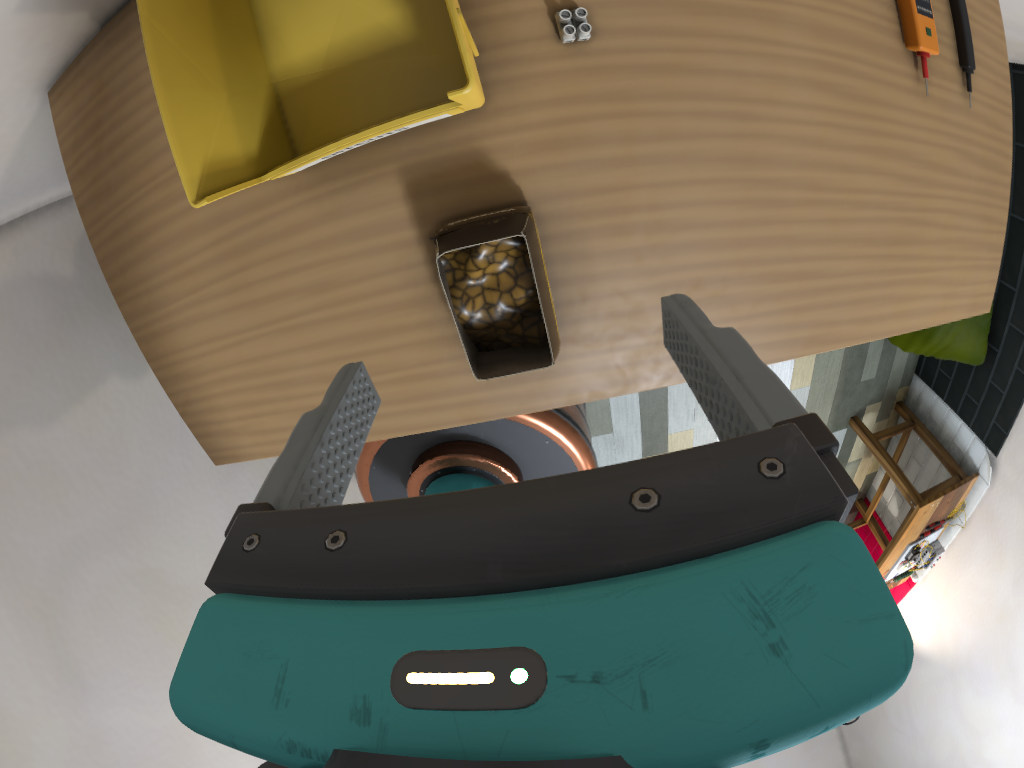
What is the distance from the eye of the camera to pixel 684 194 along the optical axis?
27.1 cm

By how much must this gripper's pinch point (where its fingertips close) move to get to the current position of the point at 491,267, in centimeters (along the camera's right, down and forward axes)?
(-1.4, -6.9, 13.3)

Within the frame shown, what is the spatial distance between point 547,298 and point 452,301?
6.7cm

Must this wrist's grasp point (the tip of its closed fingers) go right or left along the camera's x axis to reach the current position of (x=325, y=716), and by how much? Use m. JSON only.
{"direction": "left", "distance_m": 0.023}

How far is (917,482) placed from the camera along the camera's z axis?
4.259 ft

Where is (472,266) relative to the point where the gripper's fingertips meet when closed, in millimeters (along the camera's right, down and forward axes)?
(-27, -68, 127)

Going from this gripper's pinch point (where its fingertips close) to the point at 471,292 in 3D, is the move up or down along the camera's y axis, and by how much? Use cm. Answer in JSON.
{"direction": "up", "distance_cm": 5.3}

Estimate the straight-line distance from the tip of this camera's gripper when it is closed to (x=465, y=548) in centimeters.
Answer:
10.1

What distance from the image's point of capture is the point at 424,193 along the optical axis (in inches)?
10.78

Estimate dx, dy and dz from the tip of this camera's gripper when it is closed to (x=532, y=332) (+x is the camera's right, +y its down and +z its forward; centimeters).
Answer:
(1.6, -2.7, 16.7)

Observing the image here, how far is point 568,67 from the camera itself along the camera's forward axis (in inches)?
8.82

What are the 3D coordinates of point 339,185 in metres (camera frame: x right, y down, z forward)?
(-0.125, -0.144, 0.267)

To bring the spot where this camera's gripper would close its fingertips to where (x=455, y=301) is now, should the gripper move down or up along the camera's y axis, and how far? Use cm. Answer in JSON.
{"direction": "up", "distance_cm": 4.6}

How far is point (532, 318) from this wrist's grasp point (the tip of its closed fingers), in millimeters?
169

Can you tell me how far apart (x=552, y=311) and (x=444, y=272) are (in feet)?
0.267

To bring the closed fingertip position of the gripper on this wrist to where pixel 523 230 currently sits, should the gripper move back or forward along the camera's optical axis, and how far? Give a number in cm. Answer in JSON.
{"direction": "forward", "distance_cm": 8.9}

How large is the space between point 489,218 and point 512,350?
11.1 cm

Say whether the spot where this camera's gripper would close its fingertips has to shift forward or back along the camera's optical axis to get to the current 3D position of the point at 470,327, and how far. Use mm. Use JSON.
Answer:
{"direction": "forward", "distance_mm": 159}

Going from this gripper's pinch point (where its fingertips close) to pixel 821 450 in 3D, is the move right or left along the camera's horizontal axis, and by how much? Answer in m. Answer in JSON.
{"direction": "right", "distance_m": 0.061}

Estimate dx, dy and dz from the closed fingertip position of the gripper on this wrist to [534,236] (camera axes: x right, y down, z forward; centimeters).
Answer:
(1.4, -8.2, 10.6)
